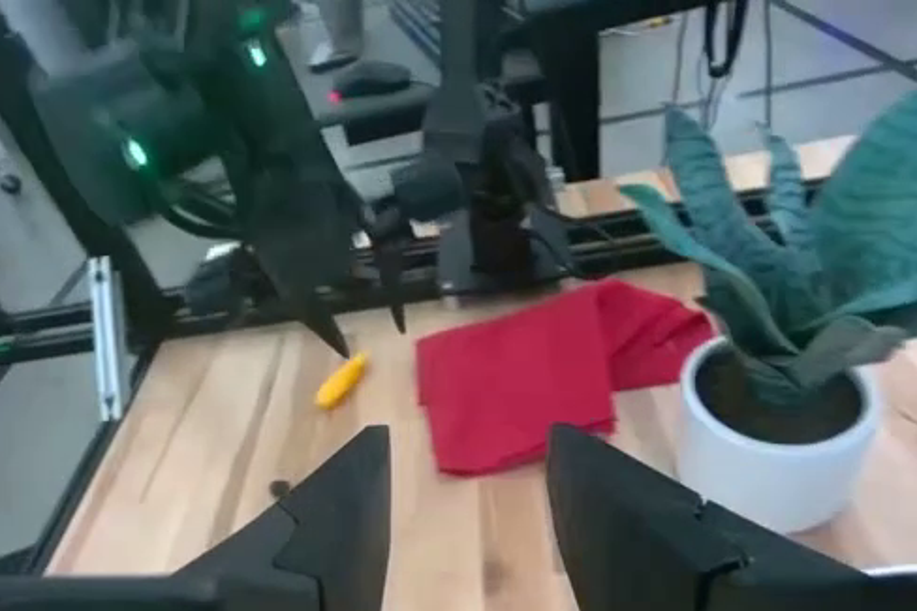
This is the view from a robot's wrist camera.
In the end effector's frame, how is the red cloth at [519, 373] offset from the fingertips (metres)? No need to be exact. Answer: 0.07 right; 0.13 down; 0.33 forward
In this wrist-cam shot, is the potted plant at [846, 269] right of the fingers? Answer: Yes
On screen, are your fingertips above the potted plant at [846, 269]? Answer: No
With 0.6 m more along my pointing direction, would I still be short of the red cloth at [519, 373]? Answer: No
